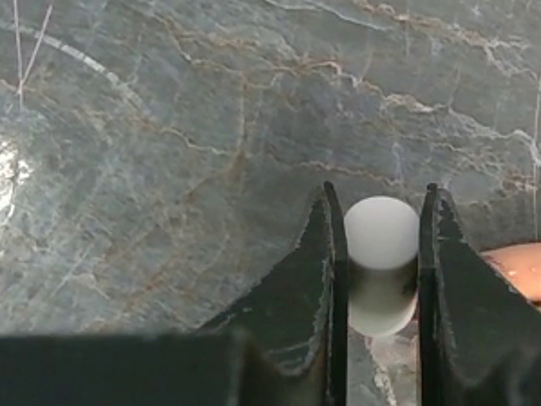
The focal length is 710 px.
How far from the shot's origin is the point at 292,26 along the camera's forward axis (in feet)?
0.559

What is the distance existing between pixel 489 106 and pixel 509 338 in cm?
11.6

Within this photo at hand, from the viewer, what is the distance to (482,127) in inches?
7.03

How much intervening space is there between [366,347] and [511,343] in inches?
4.01

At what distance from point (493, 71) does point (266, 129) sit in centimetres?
6.2

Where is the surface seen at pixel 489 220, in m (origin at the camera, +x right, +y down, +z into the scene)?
(0.056, 0.005, 0.179)

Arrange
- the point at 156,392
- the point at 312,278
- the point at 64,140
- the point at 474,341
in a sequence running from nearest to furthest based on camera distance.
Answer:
the point at 156,392 < the point at 474,341 < the point at 312,278 < the point at 64,140

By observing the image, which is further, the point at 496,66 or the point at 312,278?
the point at 496,66

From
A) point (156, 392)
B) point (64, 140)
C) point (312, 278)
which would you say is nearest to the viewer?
point (156, 392)

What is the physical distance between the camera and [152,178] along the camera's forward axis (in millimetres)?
166

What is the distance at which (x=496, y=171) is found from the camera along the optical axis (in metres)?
0.179

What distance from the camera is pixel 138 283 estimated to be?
165 mm

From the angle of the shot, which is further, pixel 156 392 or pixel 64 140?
pixel 64 140

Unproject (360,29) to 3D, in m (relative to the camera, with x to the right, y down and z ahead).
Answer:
(0.022, -0.043, 0.173)

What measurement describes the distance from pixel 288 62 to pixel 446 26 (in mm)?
43

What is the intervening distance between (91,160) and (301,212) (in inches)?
1.89

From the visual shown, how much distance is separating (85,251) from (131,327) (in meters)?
0.019

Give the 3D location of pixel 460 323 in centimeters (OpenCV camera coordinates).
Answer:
(2.2, 1.4, 8.1)

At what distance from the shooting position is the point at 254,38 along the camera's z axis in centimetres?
16.9

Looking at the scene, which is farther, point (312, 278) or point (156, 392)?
point (312, 278)

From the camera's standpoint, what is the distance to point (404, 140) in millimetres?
175

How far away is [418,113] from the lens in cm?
17.6

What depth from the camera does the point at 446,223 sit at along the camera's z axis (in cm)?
12.0
